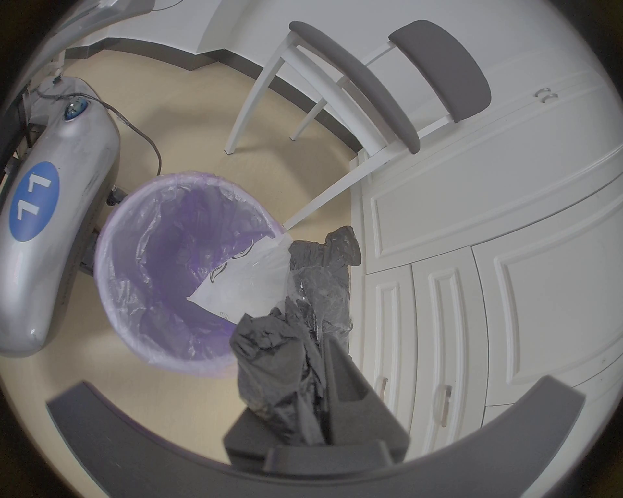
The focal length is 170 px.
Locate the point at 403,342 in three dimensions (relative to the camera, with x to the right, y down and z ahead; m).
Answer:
(0.262, 0.266, 0.407)

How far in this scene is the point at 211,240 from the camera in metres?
0.269

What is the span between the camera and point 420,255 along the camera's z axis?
0.465 m

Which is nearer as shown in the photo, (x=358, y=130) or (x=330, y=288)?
(x=330, y=288)

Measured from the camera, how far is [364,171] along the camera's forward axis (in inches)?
12.60

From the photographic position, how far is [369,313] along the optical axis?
0.539m

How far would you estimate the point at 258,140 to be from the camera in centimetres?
59.2

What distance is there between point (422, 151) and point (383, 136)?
1.591 ft

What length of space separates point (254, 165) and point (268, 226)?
432 mm

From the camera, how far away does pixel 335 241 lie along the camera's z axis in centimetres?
11.2

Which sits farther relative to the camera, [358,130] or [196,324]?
[358,130]

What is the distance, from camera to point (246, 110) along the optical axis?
0.356 m

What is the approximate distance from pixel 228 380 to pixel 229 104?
98.3 cm

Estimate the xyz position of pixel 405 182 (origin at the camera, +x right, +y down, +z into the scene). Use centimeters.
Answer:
(37.7, -26.9, 59.5)

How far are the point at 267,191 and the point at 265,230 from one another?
1.207 feet

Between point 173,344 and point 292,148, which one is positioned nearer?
point 173,344

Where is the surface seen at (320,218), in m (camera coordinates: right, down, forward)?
(0.037, -0.127, 0.679)

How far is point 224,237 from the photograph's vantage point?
265 mm

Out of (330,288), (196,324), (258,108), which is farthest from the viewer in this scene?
(258,108)

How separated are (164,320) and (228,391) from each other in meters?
0.312

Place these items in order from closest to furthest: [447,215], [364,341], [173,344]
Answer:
[173,344], [447,215], [364,341]

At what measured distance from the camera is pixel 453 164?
17.14 inches

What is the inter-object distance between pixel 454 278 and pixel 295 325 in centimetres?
47.3
